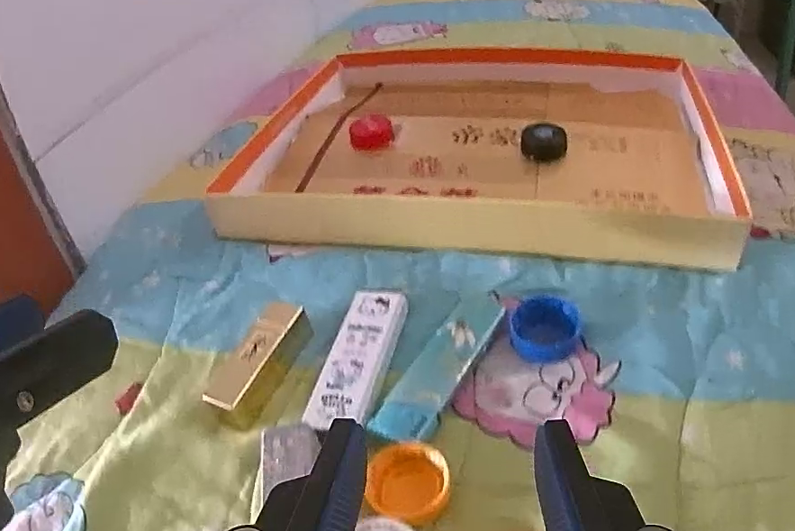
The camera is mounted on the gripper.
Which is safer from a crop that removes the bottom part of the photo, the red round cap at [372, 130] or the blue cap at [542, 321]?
The red round cap.
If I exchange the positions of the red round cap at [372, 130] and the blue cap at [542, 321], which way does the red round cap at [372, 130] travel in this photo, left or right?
Right.
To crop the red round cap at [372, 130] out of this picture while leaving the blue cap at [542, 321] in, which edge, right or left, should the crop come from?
Left.
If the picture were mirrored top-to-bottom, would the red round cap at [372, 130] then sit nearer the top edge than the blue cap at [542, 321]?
No.
